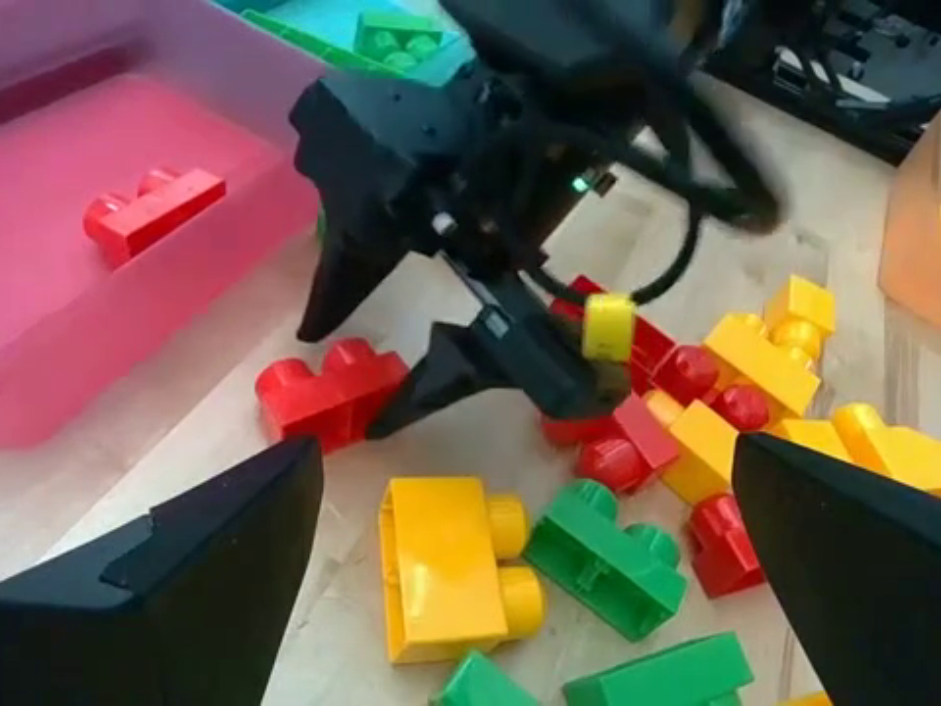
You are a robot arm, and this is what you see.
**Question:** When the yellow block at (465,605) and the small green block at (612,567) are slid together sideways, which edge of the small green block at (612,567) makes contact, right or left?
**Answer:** Left

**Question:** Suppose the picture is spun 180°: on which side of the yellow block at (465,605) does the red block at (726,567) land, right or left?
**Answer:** Left

